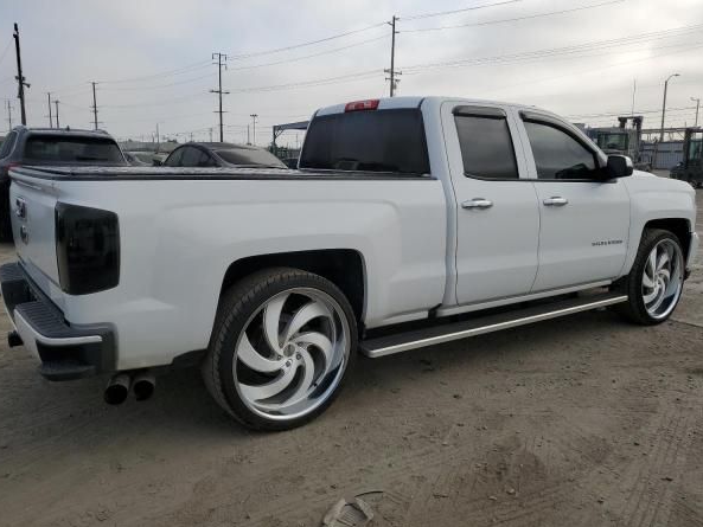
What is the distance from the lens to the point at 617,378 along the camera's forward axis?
4.17m

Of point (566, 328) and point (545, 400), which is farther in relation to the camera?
point (566, 328)

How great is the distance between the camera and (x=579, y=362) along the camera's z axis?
4459 millimetres

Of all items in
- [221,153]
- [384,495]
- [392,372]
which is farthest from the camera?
[221,153]

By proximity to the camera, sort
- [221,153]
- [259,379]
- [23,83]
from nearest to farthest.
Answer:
[259,379]
[221,153]
[23,83]

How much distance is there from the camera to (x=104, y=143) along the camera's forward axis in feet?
29.9

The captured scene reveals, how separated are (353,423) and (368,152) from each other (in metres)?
1.98

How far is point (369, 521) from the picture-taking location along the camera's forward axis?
2509 mm

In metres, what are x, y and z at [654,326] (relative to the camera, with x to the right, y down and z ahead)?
(2.75, 0.57, 5.44)

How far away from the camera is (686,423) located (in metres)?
3.46

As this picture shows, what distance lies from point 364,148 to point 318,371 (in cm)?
178

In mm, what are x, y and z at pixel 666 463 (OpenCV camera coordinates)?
(1572, 998, 3005)

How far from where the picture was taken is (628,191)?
4952mm

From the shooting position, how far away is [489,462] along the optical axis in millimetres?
3001

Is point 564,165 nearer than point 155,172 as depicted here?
No

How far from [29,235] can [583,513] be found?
122 inches

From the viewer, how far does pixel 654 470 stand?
2.94 metres

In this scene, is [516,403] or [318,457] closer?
[318,457]

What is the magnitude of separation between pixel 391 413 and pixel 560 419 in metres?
0.97

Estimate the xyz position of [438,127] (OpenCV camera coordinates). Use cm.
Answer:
(56, -88, 383)

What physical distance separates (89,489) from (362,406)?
156 centimetres

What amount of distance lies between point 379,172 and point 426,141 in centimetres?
45

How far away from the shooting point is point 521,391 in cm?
391
